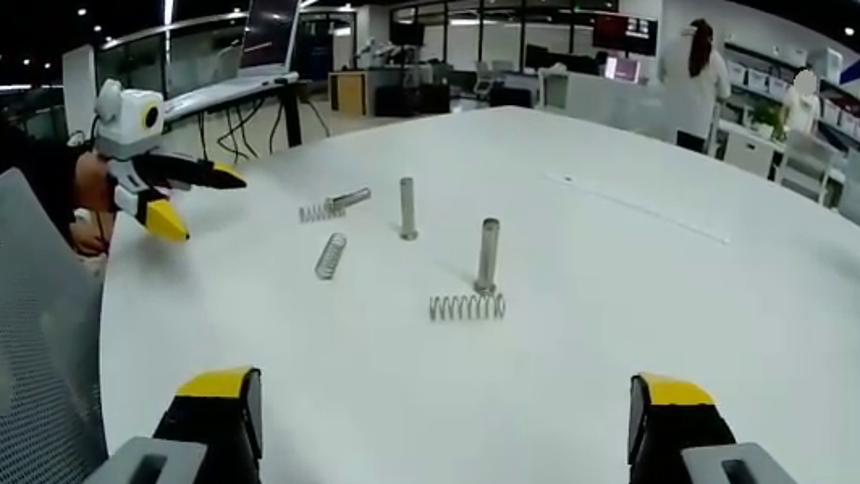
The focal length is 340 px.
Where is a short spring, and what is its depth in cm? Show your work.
Position in the image: (451, 306)
Edge pixels: (429, 309), (505, 306)
Size in pixels = sqrt((505 - 429)^2 + (309 - 306)^2) = 76 px
Real size: about 5.4 cm
Depth = focal length * real size / size in pixels = 340 * 5.4 / 76 = 24.2 cm
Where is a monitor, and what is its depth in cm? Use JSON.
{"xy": [269, 39], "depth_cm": 55.4}
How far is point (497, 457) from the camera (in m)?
0.139
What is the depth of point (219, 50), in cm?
462.9
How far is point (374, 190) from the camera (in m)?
0.434
